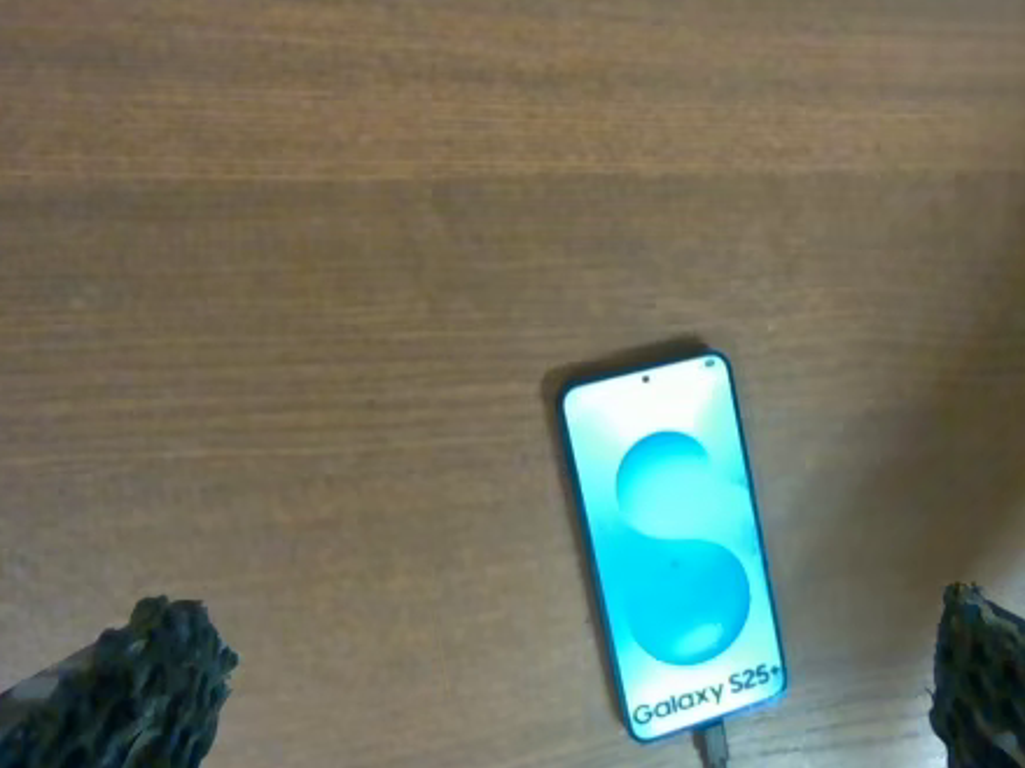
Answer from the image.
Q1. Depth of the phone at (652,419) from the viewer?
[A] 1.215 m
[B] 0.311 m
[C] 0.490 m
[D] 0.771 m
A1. B

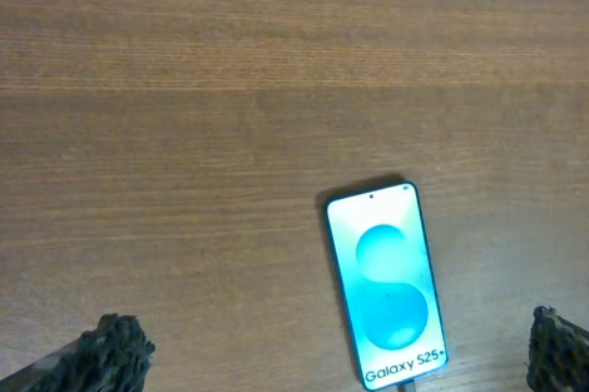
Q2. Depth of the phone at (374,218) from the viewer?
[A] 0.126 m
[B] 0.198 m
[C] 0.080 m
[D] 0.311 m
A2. D

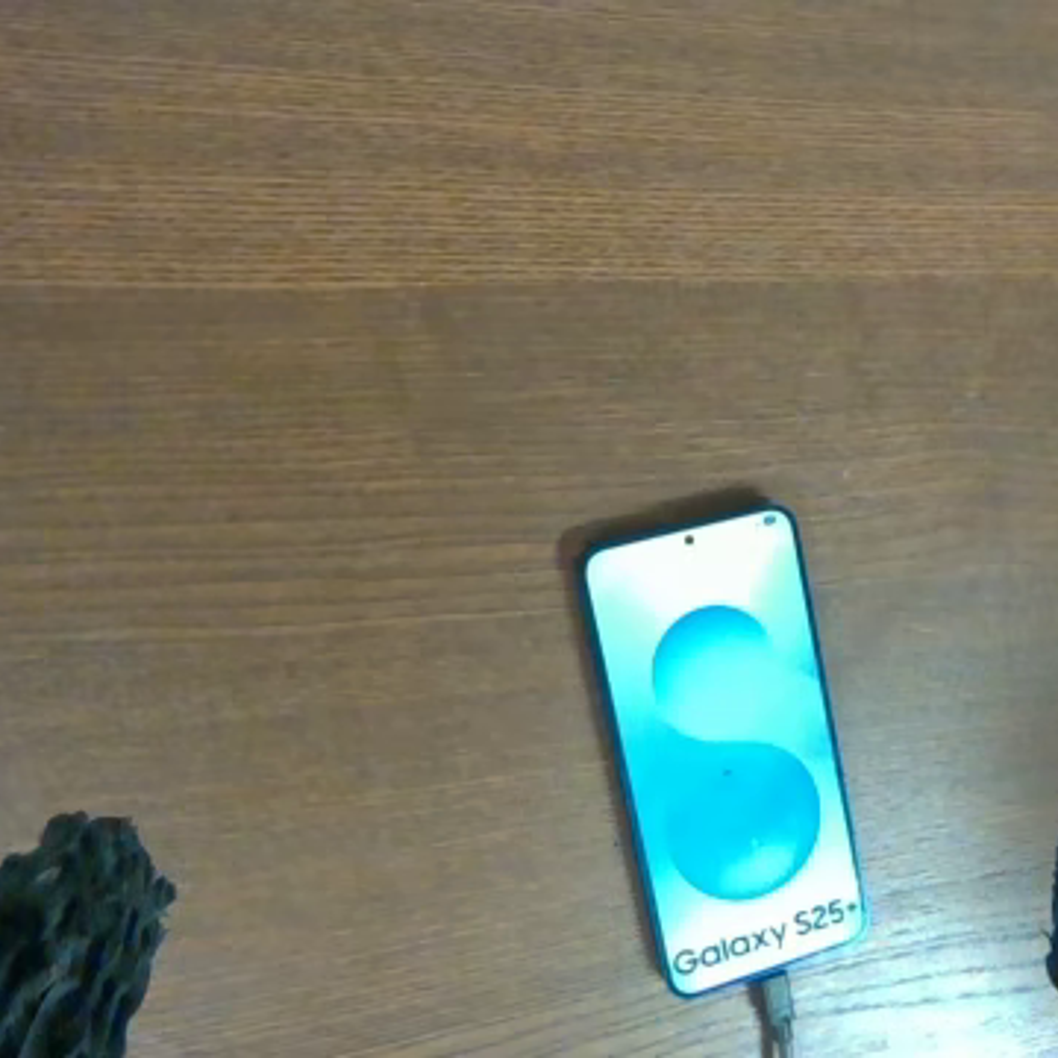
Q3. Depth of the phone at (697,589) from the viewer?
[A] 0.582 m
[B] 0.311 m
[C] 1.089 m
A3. B

